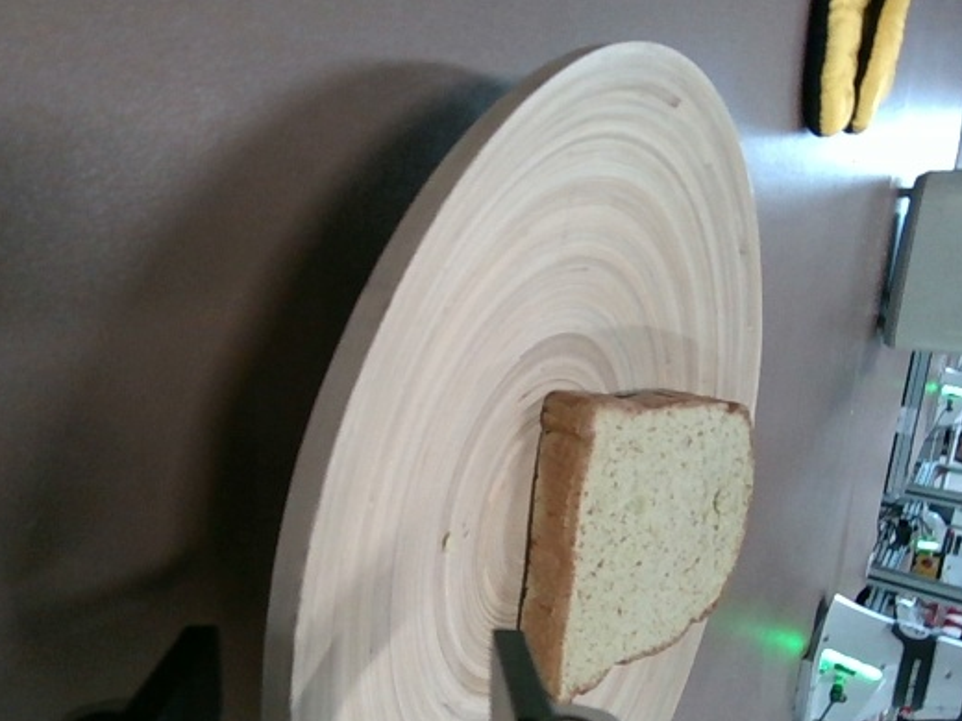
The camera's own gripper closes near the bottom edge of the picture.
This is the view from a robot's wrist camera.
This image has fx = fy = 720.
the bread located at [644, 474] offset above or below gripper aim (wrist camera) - 0.031 m up
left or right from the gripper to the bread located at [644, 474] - right
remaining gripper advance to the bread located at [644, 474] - 0.112 m
